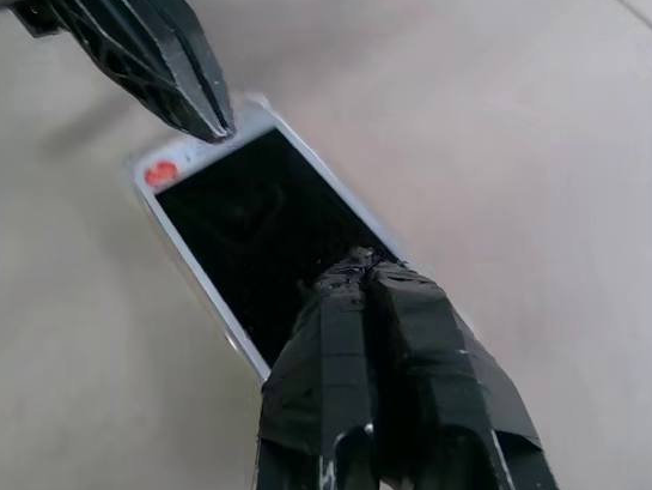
The red sticker at [160, 173] is at a depth of 17 centimeters.
From the look of it, the point at [598, 354] is 15 centimeters from the camera.
Between the point at [217, 243] and the point at [162, 446], the one that comes first in depth is the point at [162, 446].
Looking at the point at [129, 50] and the point at [223, 254], what sits nearer the lens is the point at [129, 50].
The estimated depth of the point at [127, 42] from the camera is 13 centimeters.
